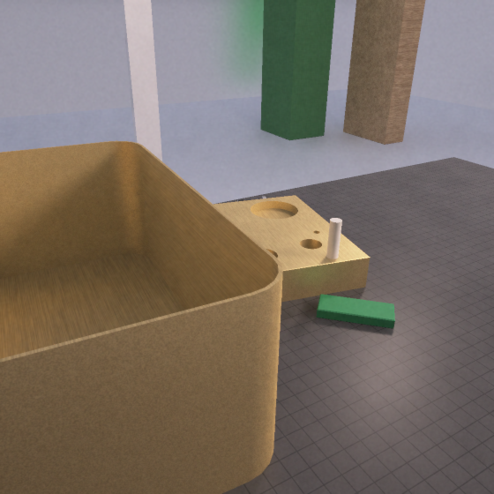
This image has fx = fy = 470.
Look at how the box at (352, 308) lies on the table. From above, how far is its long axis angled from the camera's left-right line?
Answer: 14 deg.
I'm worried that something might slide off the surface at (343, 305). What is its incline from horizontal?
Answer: 0 deg.
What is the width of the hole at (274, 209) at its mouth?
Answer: 55 millimetres.
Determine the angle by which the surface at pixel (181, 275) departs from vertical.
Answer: 0 deg.
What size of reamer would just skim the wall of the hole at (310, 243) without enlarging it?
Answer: 22 millimetres.
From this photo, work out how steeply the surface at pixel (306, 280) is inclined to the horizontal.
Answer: 90 deg.
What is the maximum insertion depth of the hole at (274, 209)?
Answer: 9 millimetres.
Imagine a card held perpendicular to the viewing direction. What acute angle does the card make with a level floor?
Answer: 63 deg.
